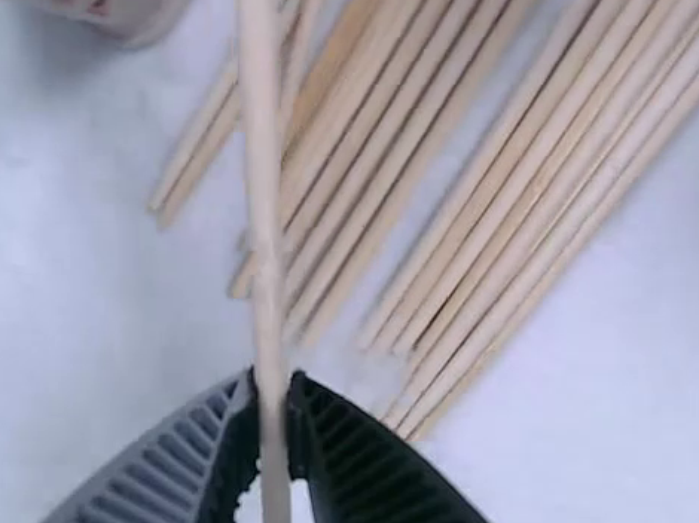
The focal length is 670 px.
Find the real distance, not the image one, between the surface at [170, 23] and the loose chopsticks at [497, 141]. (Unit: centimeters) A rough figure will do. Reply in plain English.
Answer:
Going straight from the surface at [170, 23] to the loose chopsticks at [497, 141] covers 10 centimeters.
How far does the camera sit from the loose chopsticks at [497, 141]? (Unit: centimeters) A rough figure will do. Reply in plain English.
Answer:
Looking through the camera, the loose chopsticks at [497, 141] is about 20 centimeters away.
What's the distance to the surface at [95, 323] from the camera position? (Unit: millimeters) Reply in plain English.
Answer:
Measured from the camera, the surface at [95, 323] is 227 millimeters away.
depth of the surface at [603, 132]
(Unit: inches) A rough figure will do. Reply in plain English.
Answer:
Looking through the camera, the surface at [603, 132] is about 7 inches away.
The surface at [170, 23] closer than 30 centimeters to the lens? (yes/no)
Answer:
Yes
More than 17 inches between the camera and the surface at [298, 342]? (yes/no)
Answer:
No
